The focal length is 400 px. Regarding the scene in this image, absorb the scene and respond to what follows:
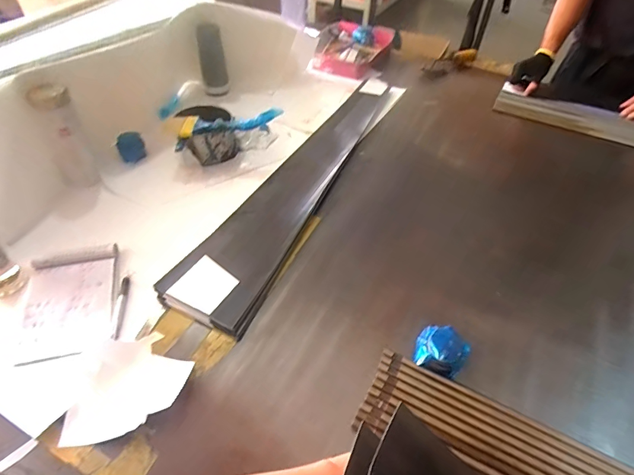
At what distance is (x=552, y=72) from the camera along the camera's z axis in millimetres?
1355

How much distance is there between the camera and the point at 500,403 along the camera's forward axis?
57.7 cm

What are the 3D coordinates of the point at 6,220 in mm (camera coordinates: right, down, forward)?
(-791, -43, 1016)

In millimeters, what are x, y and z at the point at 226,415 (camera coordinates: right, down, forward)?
(-137, 270, 604)

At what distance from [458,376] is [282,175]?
1.918 ft

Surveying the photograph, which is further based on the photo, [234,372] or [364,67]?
[364,67]

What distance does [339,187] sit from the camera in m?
0.923

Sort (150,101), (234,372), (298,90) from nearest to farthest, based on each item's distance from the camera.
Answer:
(234,372), (150,101), (298,90)

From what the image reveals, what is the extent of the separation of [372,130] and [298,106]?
0.257 m

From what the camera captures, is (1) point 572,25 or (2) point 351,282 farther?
(1) point 572,25

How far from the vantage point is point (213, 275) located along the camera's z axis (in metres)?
0.742

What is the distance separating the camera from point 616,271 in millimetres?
788

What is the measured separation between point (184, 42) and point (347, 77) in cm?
50.6

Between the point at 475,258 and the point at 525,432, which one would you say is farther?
the point at 475,258

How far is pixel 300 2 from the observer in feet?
4.541

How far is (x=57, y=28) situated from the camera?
6.470ft

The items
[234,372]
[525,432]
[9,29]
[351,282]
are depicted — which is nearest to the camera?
[525,432]

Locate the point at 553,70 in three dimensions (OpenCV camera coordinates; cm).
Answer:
(80.5, -57.1, 135.9)

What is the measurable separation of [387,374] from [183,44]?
41.44 inches

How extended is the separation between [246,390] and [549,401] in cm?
45.3

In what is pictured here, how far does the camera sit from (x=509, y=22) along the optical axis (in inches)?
93.26

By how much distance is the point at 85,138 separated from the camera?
0.955m

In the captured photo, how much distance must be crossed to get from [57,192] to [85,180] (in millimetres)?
72
